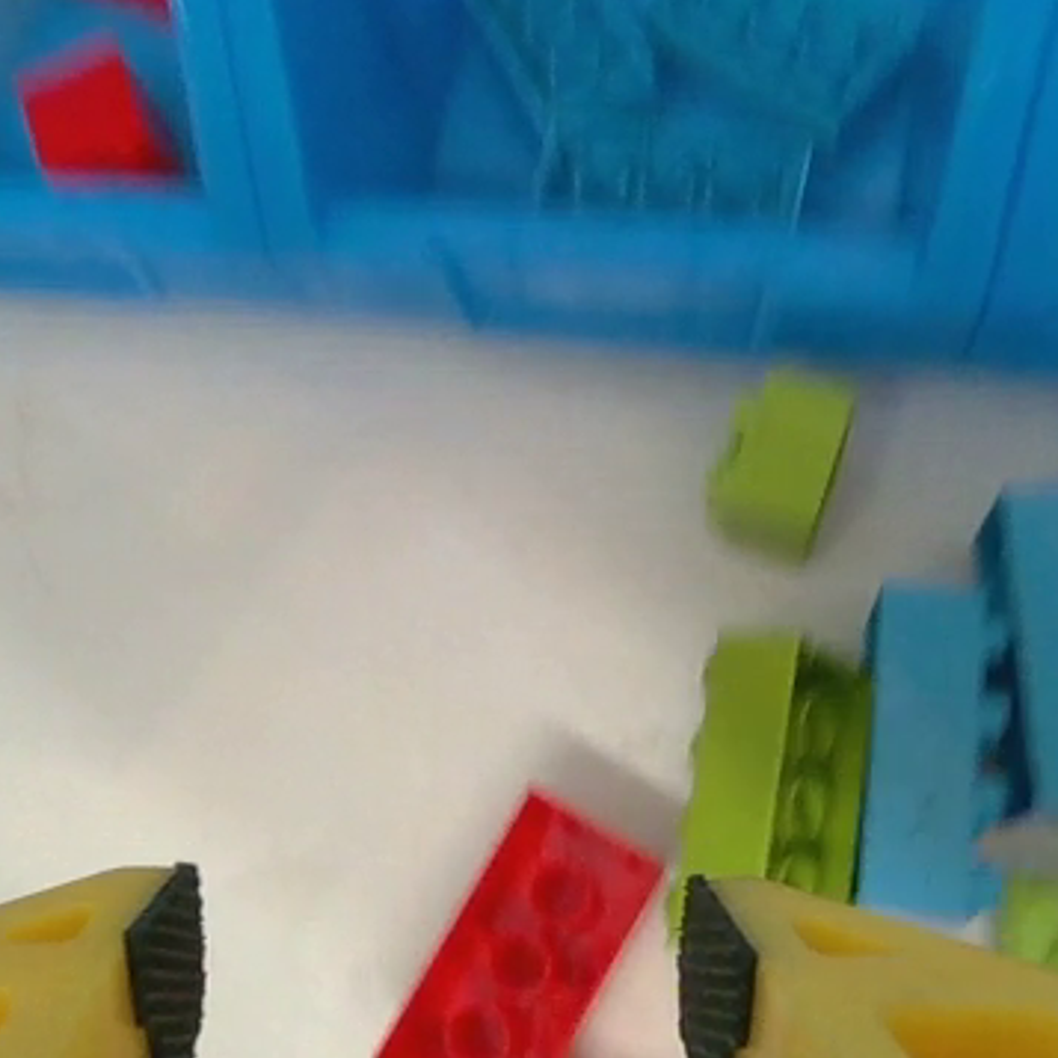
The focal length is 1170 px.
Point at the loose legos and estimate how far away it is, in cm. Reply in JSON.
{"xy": [937, 718], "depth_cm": 22.0}
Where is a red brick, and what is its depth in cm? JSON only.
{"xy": [517, 952], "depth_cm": 23.3}
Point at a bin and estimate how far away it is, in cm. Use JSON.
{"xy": [374, 262], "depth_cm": 26.0}
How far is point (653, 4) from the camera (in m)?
0.301
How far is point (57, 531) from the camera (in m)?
0.317
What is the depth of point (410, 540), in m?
0.292
